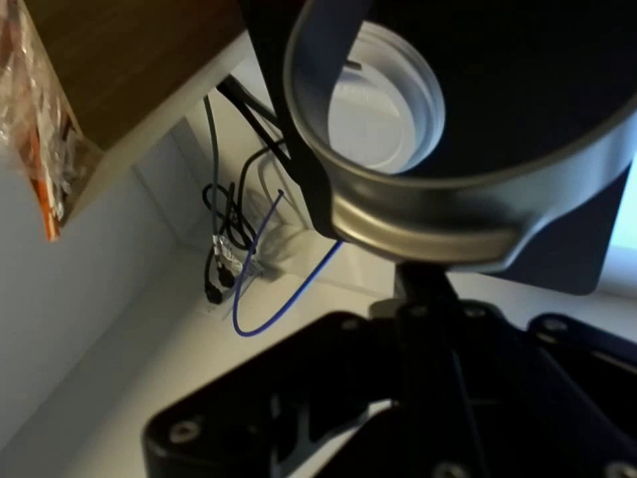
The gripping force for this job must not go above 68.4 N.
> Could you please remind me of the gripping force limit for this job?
68.4 N
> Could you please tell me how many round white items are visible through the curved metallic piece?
There is one round white item.
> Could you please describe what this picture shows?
A tilted close-up shows black gripper parts and a curved metallic piece in front of a dark surface with a round white item, with cables, pale walls and a brown wood-like surface beyond.
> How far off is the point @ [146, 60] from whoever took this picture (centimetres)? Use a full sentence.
The point @ [146, 60] has a depth from the camera of 32.3 cm.
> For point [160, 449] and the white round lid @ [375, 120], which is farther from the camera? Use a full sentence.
Between point [160, 449] and the white round lid @ [375, 120], the one lying at greater depth is the white round lid @ [375, 120].
